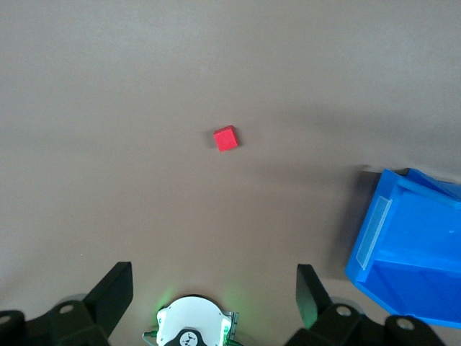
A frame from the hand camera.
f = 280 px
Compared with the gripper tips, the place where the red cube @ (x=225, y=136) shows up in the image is higher.
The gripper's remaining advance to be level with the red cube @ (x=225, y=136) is 360 mm.
